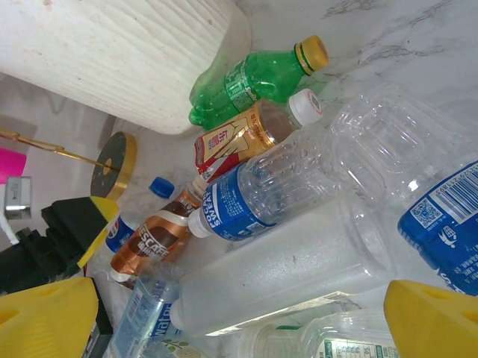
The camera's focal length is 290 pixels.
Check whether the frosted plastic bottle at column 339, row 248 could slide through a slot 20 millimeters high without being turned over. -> no
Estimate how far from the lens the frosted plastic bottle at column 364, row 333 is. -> around 199 millimeters
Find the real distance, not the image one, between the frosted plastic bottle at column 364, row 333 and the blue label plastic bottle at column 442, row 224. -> around 105 millimeters
